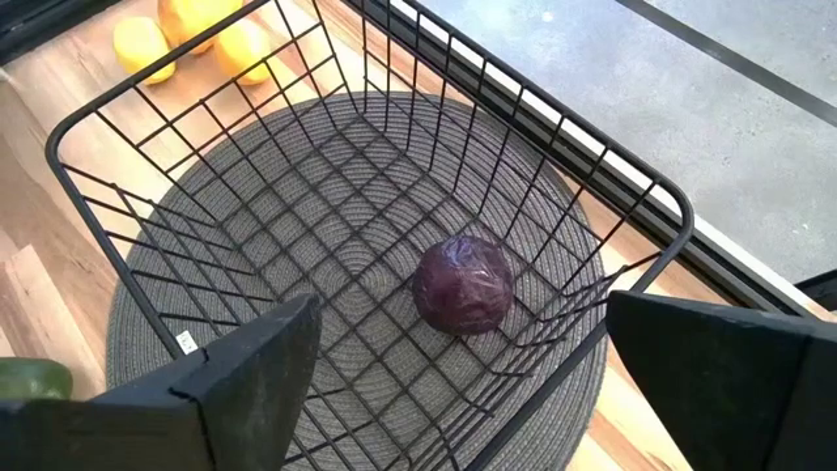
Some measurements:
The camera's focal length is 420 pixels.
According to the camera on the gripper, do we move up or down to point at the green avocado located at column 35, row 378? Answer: Down, toward the green avocado located at column 35, row 378.
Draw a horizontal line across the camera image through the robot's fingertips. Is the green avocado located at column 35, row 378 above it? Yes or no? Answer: No.
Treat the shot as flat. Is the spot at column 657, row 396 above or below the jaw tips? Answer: The spot at column 657, row 396 appears below the jaw tips in the shot.
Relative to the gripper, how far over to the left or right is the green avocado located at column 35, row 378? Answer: Around 266 millimetres left.
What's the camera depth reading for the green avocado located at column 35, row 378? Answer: Estimated at 274 millimetres.
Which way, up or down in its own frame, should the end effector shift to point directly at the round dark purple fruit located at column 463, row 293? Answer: The gripper should go down.
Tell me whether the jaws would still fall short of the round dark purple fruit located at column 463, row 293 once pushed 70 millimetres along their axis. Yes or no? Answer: Yes
